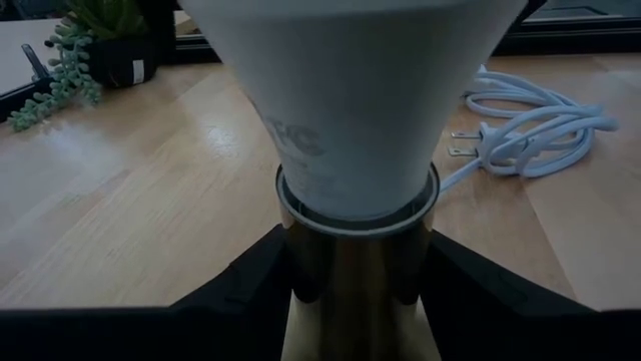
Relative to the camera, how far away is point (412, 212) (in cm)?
7.0

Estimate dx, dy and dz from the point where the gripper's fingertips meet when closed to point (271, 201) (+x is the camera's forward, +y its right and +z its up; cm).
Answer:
(8.3, -4.0, 0.9)

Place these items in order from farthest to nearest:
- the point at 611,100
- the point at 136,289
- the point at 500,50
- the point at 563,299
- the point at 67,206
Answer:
the point at 500,50, the point at 611,100, the point at 67,206, the point at 136,289, the point at 563,299

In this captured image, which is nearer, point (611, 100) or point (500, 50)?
point (611, 100)

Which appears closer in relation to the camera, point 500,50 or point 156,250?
point 156,250

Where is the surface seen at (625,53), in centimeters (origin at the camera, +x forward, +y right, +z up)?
(33.6, 31.6, 13.6)

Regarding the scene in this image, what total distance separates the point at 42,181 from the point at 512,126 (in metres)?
0.32

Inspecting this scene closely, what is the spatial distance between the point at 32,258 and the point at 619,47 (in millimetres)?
532

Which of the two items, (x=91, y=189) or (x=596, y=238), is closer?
(x=596, y=238)

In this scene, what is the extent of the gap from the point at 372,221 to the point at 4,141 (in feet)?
1.24

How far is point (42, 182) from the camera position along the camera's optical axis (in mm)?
233

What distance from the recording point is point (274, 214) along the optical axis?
18.3 cm

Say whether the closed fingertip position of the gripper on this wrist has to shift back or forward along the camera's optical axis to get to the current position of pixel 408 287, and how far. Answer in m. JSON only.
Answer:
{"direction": "back", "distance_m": 0.025}

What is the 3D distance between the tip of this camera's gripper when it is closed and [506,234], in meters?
0.09

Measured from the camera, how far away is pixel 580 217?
0.16 meters

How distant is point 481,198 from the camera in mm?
181

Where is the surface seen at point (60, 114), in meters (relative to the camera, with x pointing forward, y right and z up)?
(0.335, -0.274, 0.073)

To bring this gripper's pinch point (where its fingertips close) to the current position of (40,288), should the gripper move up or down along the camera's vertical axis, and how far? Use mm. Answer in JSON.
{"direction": "down", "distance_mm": 31}

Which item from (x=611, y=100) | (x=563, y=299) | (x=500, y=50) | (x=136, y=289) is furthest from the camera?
(x=500, y=50)

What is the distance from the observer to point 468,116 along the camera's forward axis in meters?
0.25

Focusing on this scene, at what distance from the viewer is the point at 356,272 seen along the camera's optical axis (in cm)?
7.4

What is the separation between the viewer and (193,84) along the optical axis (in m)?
0.37

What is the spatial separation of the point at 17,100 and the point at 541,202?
48.1cm

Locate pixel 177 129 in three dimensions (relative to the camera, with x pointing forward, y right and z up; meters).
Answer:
(0.282, -0.127, 0.048)

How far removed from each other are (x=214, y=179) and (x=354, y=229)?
16.7cm

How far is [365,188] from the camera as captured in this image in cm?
6.4

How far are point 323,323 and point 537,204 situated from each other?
14.5 centimetres
